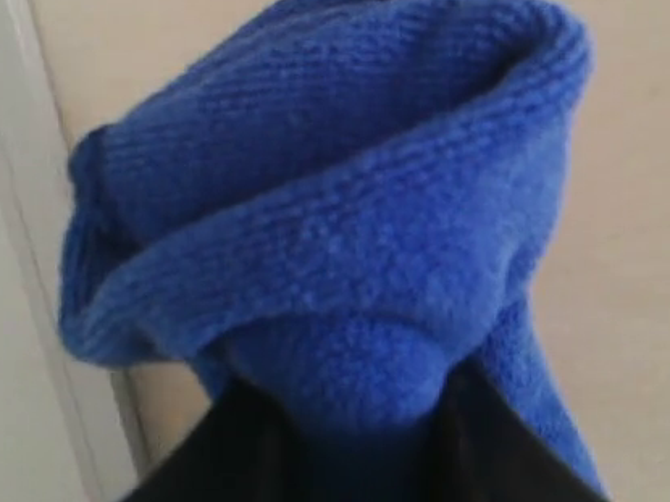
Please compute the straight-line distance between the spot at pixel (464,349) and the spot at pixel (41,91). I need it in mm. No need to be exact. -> 120 mm.
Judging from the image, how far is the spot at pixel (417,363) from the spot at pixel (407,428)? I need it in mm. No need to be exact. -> 7 mm.
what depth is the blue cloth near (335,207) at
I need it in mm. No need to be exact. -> 82 mm.
